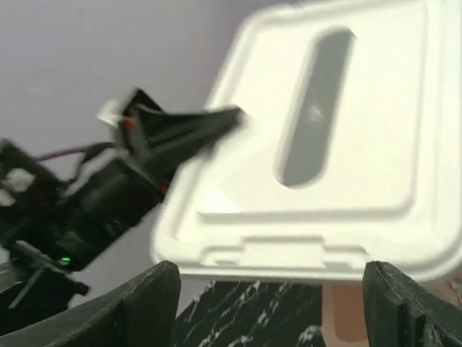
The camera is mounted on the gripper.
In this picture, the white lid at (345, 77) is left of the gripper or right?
right
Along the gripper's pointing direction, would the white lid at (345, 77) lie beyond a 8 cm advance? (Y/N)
Y
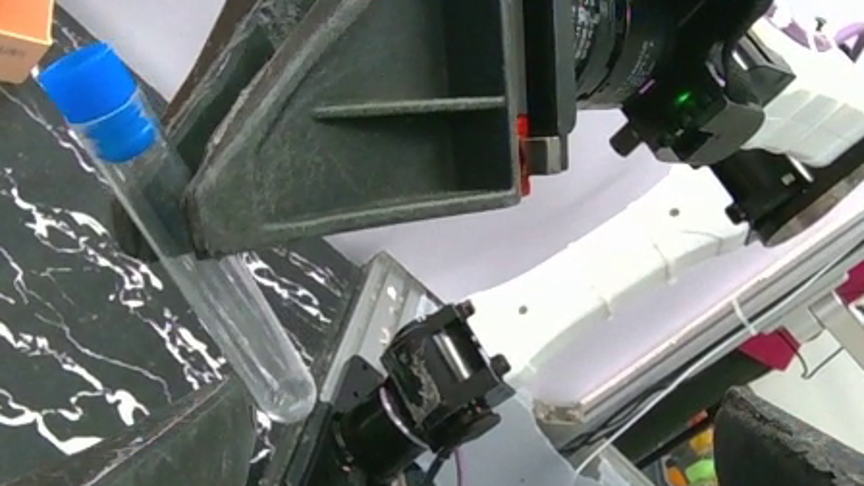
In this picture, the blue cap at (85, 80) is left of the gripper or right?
left
